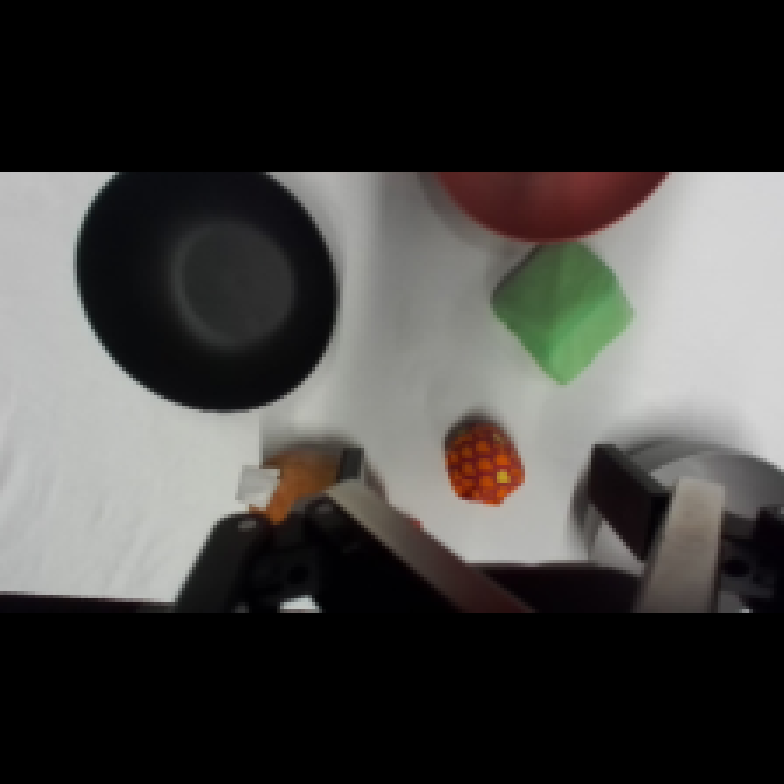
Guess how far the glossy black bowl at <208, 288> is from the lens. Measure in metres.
I'd say 0.349 m.
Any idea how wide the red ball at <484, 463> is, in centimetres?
6.1 cm, roughly.
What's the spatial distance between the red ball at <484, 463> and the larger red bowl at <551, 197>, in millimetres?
That's roughly 215 mm.
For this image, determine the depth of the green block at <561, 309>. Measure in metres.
The green block at <561, 309> sits about 0.318 m away.
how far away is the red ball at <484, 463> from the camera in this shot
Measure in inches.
I'd say 13.7 in.
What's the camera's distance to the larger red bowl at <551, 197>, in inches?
I'd say 12.8 in.
